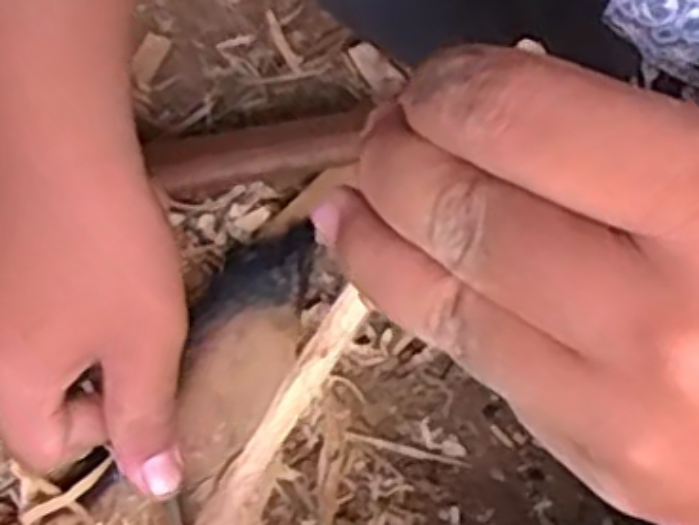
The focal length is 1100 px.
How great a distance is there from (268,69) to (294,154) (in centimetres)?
7.4

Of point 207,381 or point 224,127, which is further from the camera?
point 224,127

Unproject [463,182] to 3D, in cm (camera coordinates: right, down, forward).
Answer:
(2.2, -1.5, 21.4)

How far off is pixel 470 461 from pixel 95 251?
0.199 metres

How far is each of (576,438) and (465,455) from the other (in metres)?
0.242

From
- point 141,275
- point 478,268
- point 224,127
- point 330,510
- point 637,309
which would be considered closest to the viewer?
point 637,309

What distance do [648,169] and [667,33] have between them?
0.305ft

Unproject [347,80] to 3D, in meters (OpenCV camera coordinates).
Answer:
(-0.001, -0.088, 0.537)

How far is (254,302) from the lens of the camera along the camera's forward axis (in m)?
0.453

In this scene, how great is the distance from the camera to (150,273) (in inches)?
12.93

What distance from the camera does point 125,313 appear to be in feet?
1.087

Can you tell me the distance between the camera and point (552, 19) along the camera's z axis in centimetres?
35.2

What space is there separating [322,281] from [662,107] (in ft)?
1.006

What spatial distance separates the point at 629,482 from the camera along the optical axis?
207mm

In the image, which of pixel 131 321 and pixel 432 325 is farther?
pixel 131 321

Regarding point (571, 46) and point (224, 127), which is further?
point (224, 127)

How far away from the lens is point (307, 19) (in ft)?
1.828

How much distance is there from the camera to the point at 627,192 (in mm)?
190

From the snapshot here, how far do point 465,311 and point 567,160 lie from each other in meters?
0.042

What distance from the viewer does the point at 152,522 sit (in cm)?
40.1

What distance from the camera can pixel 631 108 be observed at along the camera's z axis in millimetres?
192

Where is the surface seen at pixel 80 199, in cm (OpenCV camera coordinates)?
(-7.5, -1.7, 30.7)

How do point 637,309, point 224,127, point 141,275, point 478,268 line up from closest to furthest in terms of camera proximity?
point 637,309 < point 478,268 < point 141,275 < point 224,127
